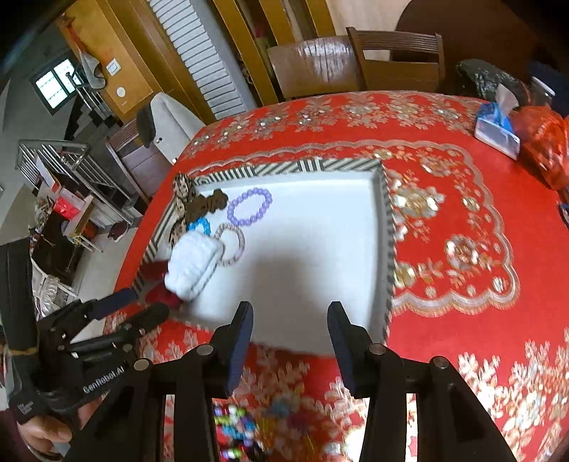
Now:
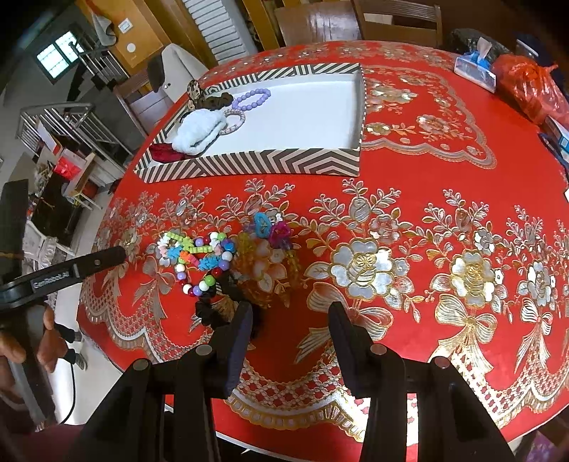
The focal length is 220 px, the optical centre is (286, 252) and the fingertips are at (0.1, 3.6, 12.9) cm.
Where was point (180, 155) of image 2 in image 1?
[175, 300]
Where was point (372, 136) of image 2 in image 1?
[395, 291]
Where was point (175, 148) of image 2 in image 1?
[169, 288]
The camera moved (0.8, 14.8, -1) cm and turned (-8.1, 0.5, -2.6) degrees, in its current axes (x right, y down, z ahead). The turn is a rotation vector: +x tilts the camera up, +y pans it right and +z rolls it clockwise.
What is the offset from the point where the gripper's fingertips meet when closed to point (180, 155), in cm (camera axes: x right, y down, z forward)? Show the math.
Same point in image 1: (175, 300)
Lens distortion: too large to triangulate
Depth ≈ 25.1 cm
Right of the camera ≈ -14.4 cm
Down from the camera ≈ -13.1 cm
Offset = (right, down, depth) − fingertips = (-14.4, -13.1, 25.1) − (0.1, 3.6, 12.9) = (-14.5, -16.7, 12.2) cm
Between the fingers? no
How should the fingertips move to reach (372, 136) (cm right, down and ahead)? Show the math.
Same point in image 1: (395, 291)
Lens distortion: too large to triangulate
Depth ≈ 21.3 cm
Right of the camera ≈ 9.9 cm
Down from the camera ≈ -13.3 cm
Offset = (right, down, depth) − fingertips = (9.9, -13.3, 21.3) − (0.1, 3.6, 12.9) = (9.8, -16.9, 8.4) cm
Between the fingers? no
